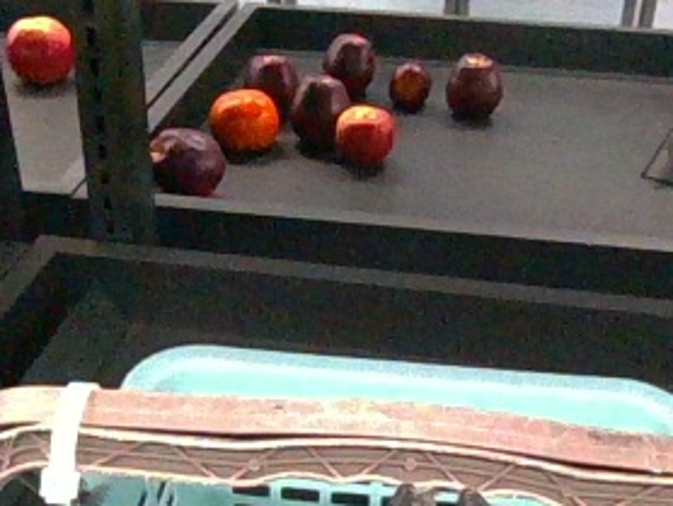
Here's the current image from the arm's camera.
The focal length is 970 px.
Prompt: How long would a straight line from pixel (114, 269) to the handles at (398, 437) be (mm)? Use a full sentence.
Response: Between pixel (114, 269) and the handles at (398, 437), the distance is 620 millimetres.

Prompt: From where the camera sits, does the handles at (398, 437) lie nearer than pixel (424, 25)?
Response: Yes.

Prompt: How far is pixel (424, 25) to pixel (206, 163) (mm)? Use a full sentence.
Response: The straight-line distance between pixel (424, 25) and pixel (206, 163) is 605 millimetres.

